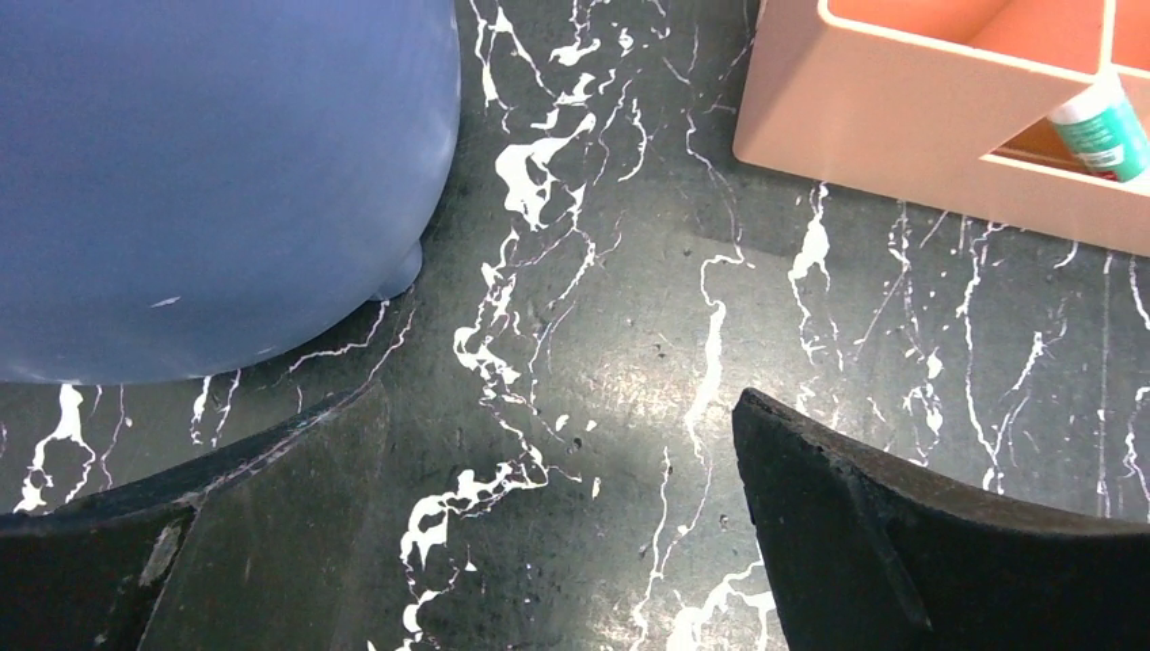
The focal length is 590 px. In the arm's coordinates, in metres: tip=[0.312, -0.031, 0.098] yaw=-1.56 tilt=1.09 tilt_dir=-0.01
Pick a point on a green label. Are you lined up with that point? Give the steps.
Green label: pixel (1108, 143)
Spot straight below the gripper: (554, 425)
Gap right in the picture: about 0.191 m
Gap up in the picture: about 0.093 m
Picture right, in the arm's axes = (cos(yaw), sin(yaw)) = (cos(-1.56), sin(-1.56)) = (0.011, -1.000)
Picture up, in the arm's axes = (-sin(yaw), cos(yaw)) = (1.000, 0.011)
Move = gap right * picture right + gap up * picture up = 0.191 * (0.011, -1.000) + 0.093 * (1.000, 0.011) = (0.095, -0.190) m
New position = tip + move = (0.312, -0.031) + (0.095, -0.190) = (0.407, -0.221) m
Length of the move = sqrt(0.095^2 + (-0.190)^2) = 0.212 m
Lined up (within 0.02 m)? 0.212 >= 0.02, so no
